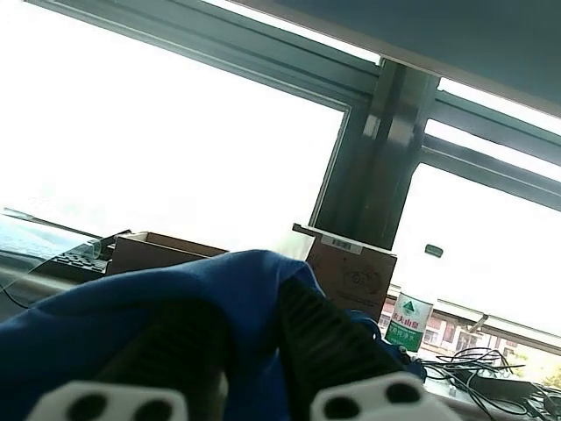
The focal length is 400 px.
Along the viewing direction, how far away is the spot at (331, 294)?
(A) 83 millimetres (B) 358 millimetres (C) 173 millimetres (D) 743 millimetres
(D)
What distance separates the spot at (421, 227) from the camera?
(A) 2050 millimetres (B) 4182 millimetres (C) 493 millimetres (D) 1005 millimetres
(D)
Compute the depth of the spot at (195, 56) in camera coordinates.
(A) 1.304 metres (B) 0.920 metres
(B)
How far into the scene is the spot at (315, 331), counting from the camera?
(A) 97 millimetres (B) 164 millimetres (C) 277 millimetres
(A)
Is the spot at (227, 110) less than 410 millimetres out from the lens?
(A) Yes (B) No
(B)
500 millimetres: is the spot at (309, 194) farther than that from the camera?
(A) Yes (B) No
(A)
